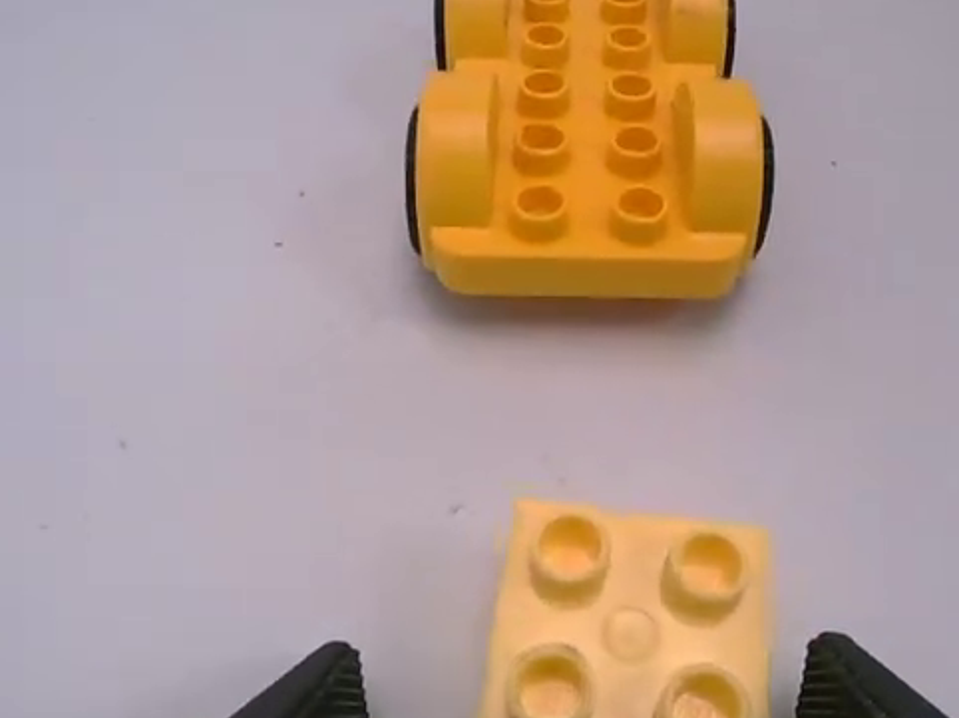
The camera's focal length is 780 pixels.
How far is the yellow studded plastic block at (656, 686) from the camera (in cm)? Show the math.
True size: about 3.1 cm
Edges: (486, 686), (767, 686)
Apparent size = 767 - 486 = 281 px
Depth = focal length * true size / apparent size = 780 * 3.1 / 281 = 8.6 cm
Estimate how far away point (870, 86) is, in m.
0.187
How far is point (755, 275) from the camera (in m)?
0.149
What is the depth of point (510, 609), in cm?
8.9
